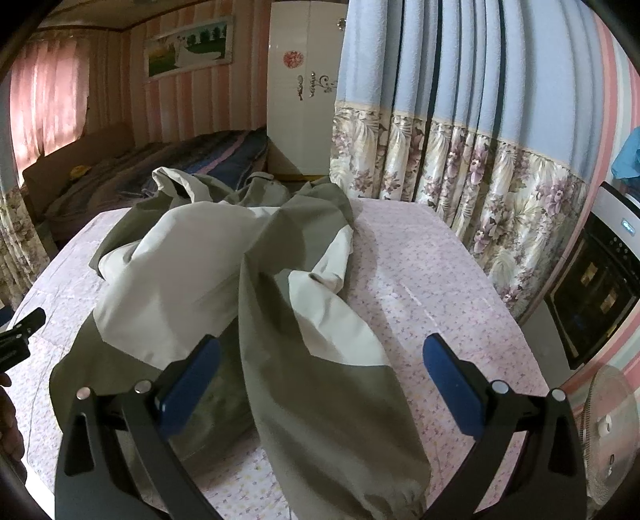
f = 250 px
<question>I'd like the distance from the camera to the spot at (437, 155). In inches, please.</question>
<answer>21.3 inches</answer>
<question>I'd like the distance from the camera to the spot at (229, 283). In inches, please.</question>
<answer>9.7 inches</answer>
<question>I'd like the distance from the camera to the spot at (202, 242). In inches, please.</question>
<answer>9.6 inches</answer>
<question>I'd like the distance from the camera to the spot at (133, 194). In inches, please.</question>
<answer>47.8 inches</answer>
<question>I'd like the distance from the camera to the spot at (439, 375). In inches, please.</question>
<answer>3.5 inches</answer>
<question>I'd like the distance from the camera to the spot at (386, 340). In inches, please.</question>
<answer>11.0 inches</answer>
